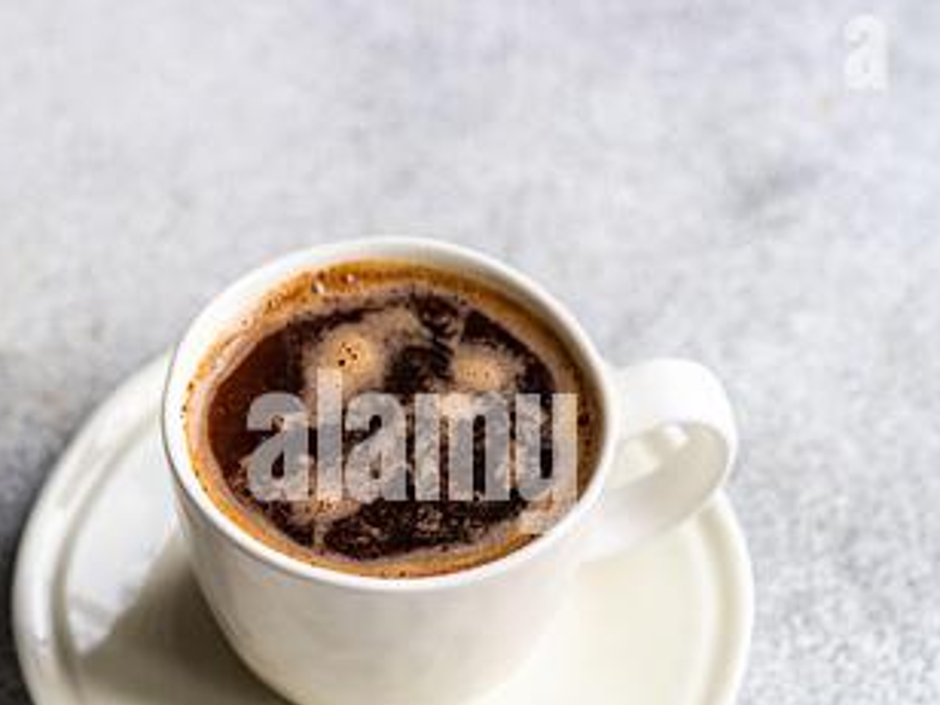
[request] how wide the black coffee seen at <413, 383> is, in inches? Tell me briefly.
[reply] I'd say 2.9 inches.
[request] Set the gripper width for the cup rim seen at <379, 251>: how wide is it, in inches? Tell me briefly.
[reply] Maybe 3.3 inches.
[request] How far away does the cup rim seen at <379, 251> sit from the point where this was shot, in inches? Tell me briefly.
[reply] Roughly 20.1 inches from the viewpoint.
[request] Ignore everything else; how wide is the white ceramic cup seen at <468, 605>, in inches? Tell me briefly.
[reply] Around 3.3 inches, I'd say.
